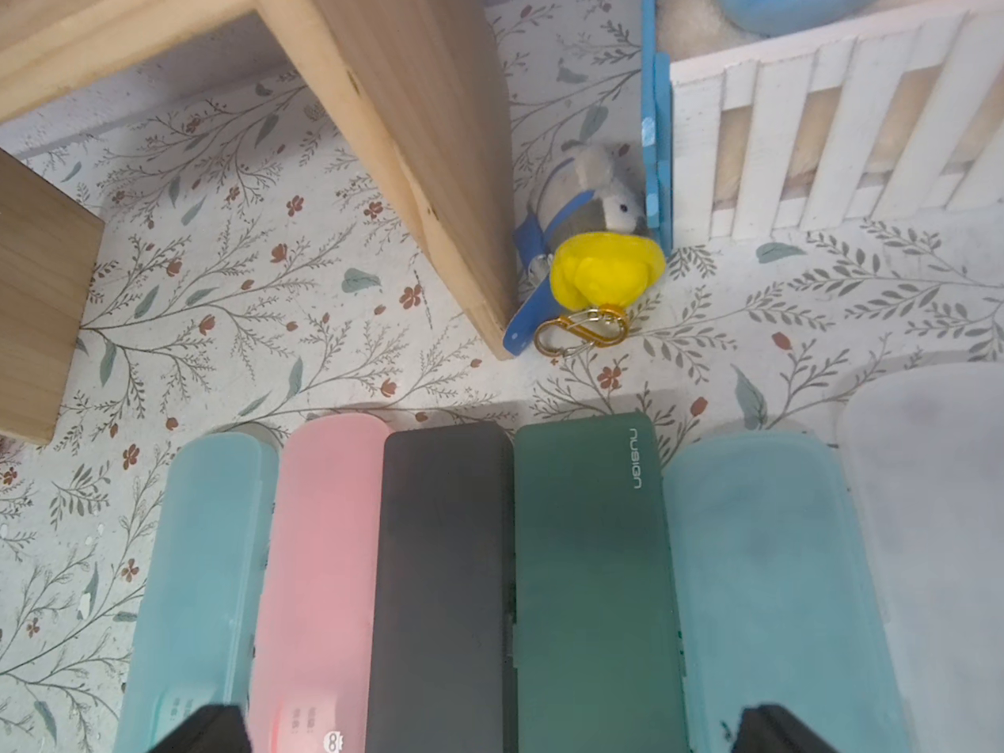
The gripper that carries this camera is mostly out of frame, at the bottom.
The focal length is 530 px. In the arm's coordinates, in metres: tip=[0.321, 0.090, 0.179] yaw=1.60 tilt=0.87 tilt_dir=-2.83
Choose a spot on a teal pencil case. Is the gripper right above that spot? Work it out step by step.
Teal pencil case: at (199, 588)
Spot straight below the gripper: (602, 690)
Offset right in the image ≈ -0.237 m
Offset up in the image ≈ 0.045 m
Image right, in the arm's axes = (cos(yaw), sin(yaw)) = (cos(1.60), sin(1.60)) = (-0.029, 1.000)
Image up, in the arm's axes = (-sin(yaw), cos(yaw)) = (-1.000, -0.029)
Move = offset right × image right + offset up × image up = -0.237 × (-0.029, 1.000) + 0.045 × (-1.000, -0.029) = (-0.038, -0.238) m
Target = tip + move = (0.321, 0.090) + (-0.038, -0.238) = (0.283, -0.148) m
Distance to move = √((-0.038)² + (-0.238)²) = 0.241 m
Lined up (within 0.02 m)? 0.241 ≥ 0.02, so no
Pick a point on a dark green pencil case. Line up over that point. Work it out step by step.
Dark green pencil case: at (598, 652)
Spot straight below the gripper: (602, 690)
Offset right in the image ≈ -0.001 m
Offset up in the image ≈ 0.014 m
Image right, in the arm's axes = (cos(yaw), sin(yaw)) = (cos(1.60), sin(1.60)) = (-0.029, 1.000)
Image up, in the arm's axes = (-sin(yaw), cos(yaw)) = (-1.000, -0.029)
Move = offset right × image right + offset up × image up = -0.001 × (-0.029, 1.000) + 0.014 × (-1.000, -0.029) = (-0.014, -0.001) m
Target = tip + move = (0.321, 0.090) + (-0.014, -0.001) = (0.307, 0.089) m
Distance to move = √((-0.014)² + (-0.001)²) = 0.014 m
Lined up already (within 0.02 m)? 0.014 < 0.02, so yes
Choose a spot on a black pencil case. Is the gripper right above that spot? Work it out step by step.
Black pencil case: at (437, 659)
Spot straight below the gripper: (602, 690)
Offset right in the image ≈ -0.075 m
Offset up in the image ≈ 0.010 m
Image right, in the arm's axes = (cos(yaw), sin(yaw)) = (cos(1.60), sin(1.60)) = (-0.029, 1.000)
Image up, in the arm's axes = (-sin(yaw), cos(yaw)) = (-1.000, -0.029)
Move = offset right × image right + offset up × image up = -0.075 × (-0.029, 1.000) + 0.010 × (-1.000, -0.029) = (-0.008, -0.075) m
Target = tip + move = (0.321, 0.090) + (-0.008, -0.075) = (0.313, 0.015) m
Distance to move = √((-0.008)² + (-0.075)²) = 0.075 m
Lined up (within 0.02 m)? 0.075 ≥ 0.02, so no
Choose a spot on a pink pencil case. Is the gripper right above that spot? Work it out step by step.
Pink pencil case: at (313, 629)
Spot straight below the gripper: (602, 690)
Offset right in the image ≈ -0.157 m
Offset up in the image ≈ 0.024 m
Image right, in the arm's axes = (cos(yaw), sin(yaw)) = (cos(1.60), sin(1.60)) = (-0.029, 1.000)
Image up, in the arm's axes = (-sin(yaw), cos(yaw)) = (-1.000, -0.029)
Move = offset right × image right + offset up × image up = -0.157 × (-0.029, 1.000) + 0.024 × (-1.000, -0.029) = (-0.019, -0.158) m
Target = tip + move = (0.321, 0.090) + (-0.019, -0.158) = (0.302, -0.068) m
Distance to move = √((-0.019)² + (-0.158)²) = 0.159 m
Lined up (within 0.02 m)? 0.159 ≥ 0.02, so no
